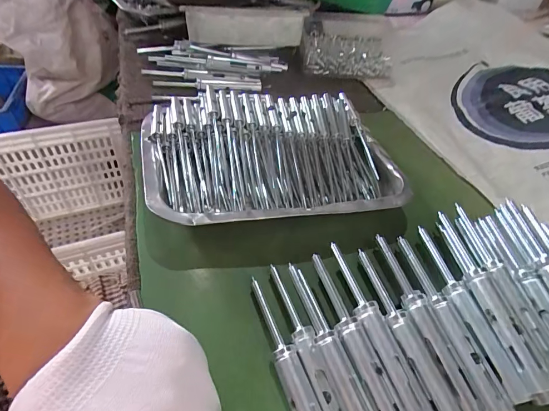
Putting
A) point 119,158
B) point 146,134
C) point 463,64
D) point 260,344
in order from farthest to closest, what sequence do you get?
point 119,158 > point 463,64 > point 146,134 > point 260,344

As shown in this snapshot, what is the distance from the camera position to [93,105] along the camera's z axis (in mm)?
1178

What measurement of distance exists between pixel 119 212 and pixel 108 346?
0.90 meters

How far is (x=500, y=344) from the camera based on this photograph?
0.26 metres

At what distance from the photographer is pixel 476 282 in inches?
10.91

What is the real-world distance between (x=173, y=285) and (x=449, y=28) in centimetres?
58.7

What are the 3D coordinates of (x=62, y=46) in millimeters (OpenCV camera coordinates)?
(-625, -467, 1012)

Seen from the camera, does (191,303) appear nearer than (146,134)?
Yes

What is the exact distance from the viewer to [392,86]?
50.7cm

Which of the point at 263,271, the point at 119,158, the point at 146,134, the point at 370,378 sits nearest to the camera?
the point at 370,378

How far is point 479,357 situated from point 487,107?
39.6 cm

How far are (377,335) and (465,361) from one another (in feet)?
0.21

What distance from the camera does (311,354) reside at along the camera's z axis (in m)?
0.25

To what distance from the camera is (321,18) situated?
55.6 cm

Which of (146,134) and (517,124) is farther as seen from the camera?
(517,124)

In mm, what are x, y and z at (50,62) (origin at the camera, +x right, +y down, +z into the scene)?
(-644, -412, 990)

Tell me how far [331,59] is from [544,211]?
1.065ft

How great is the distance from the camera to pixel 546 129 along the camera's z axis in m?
0.49

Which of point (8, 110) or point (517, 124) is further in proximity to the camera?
point (8, 110)

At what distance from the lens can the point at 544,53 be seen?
66.0 cm

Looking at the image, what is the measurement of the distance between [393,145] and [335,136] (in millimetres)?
111

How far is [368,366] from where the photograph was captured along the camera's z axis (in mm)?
240

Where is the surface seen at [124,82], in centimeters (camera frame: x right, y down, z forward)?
(-20.3, -16.6, 46.6)
